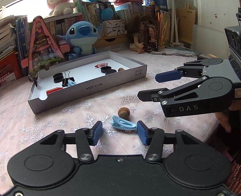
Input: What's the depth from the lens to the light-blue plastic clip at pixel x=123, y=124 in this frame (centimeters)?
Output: 15.8 cm or so.
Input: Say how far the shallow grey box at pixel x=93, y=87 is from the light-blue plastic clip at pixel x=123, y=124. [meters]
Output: Somewhere around 0.116 m.
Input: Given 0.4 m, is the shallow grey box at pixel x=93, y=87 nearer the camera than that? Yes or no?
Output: yes
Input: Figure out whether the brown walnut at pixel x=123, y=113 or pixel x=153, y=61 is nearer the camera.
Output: That's the brown walnut at pixel x=123, y=113.
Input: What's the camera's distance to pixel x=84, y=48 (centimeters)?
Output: Somewhere near 43.2 cm.
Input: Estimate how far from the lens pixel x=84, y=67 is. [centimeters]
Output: I'd say 39.3 cm.
